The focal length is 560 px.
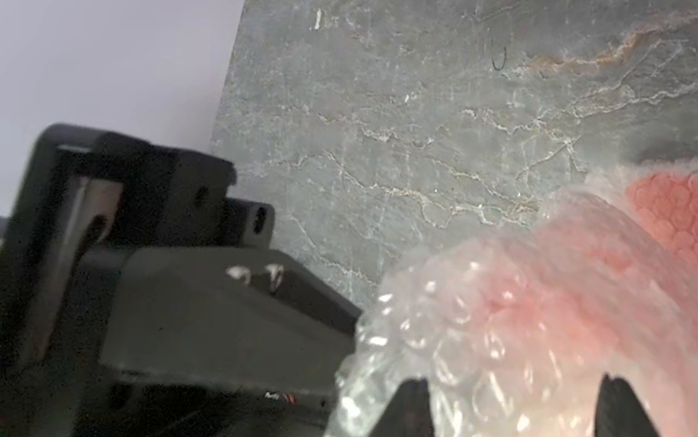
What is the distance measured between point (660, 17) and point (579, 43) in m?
0.05

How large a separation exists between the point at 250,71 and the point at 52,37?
0.20m

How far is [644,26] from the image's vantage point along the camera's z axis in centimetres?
27.4

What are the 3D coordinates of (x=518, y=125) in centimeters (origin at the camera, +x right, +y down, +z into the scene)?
(10.8, -5.4, 34.7)

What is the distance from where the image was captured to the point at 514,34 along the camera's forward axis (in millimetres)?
349

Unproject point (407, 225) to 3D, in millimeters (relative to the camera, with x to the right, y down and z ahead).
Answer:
(46, 4, 430)

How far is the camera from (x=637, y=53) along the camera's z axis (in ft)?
0.91

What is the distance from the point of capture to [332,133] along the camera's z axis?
512 millimetres

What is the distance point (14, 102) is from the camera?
2.232ft

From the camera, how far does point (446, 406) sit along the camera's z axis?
0.378ft

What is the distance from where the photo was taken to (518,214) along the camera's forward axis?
0.35 metres

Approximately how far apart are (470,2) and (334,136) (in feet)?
0.58

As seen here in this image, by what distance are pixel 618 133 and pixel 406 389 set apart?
9.71 inches

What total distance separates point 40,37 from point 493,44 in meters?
0.51

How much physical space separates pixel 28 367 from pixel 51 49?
0.61 metres

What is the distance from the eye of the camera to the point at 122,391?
0.459ft

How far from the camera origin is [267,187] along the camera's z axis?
23.38 inches

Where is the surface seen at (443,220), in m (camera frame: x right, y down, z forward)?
(0.068, 0.001, 0.401)
